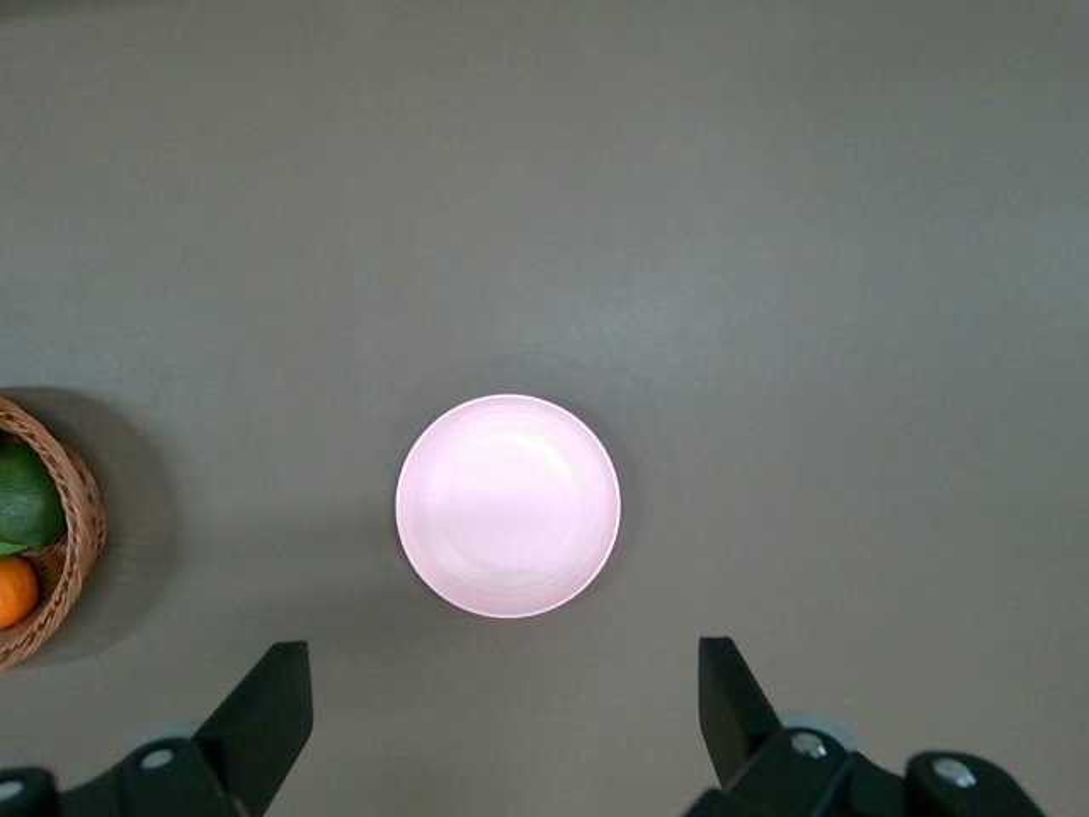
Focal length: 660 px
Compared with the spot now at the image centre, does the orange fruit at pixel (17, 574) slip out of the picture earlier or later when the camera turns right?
Earlier.
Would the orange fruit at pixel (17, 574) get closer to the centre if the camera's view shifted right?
No.
